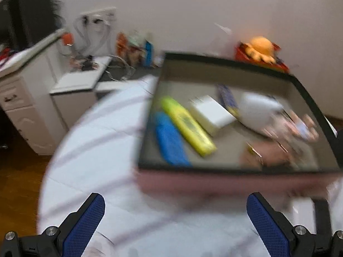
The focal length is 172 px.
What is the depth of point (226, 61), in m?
0.29
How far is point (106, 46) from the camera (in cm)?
95.3
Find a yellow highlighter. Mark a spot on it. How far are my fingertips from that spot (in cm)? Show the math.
Where the fingertips would meet: pixel (173, 189), depth ~ 13.1 cm
Yellow highlighter: pixel (188, 125), depth ~ 22.3 cm
Ahead = object depth - fingertip depth = 22.3 - 13.1 = 9.2 cm
Right of the fingertips ~ 1.9 cm
Down from the fingertips ~ -6.0 cm
Straight-line distance = sqrt(ahead**2 + right**2 + down**2) = sqrt(9.2**2 + 1.9**2 + (-6.0)**2) = 11.1 cm
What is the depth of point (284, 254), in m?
0.06
